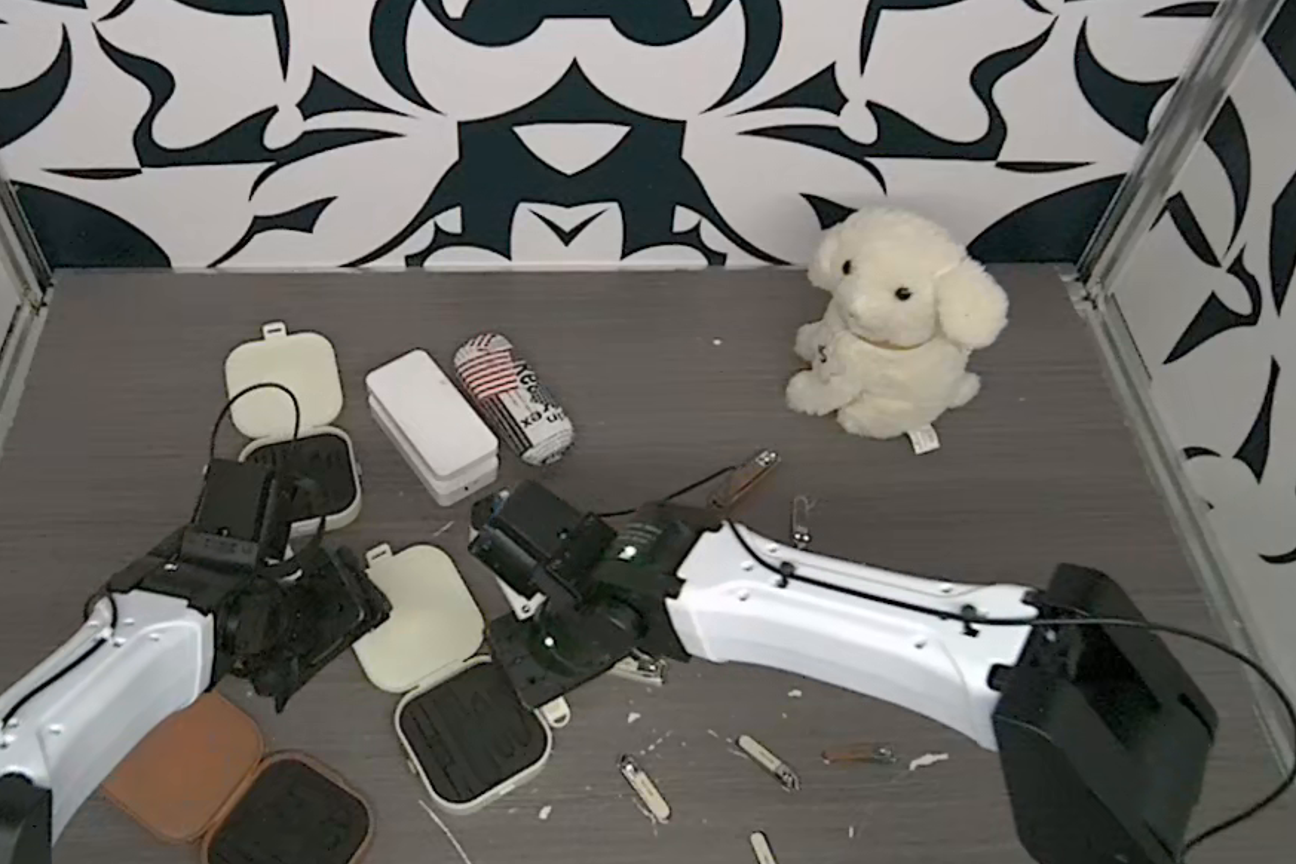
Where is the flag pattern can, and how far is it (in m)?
(490, 367), 1.103 m
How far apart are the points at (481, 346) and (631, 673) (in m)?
0.363
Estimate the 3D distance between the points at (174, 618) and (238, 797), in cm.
31.3
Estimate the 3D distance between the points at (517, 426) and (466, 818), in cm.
35.8
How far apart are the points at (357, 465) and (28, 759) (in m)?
0.582
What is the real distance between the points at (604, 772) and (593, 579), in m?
0.321
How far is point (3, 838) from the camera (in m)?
0.432
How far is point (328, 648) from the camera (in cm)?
80.4
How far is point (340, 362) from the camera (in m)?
1.113
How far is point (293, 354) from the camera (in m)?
1.119
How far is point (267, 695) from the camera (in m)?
0.809
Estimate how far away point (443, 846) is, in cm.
85.6
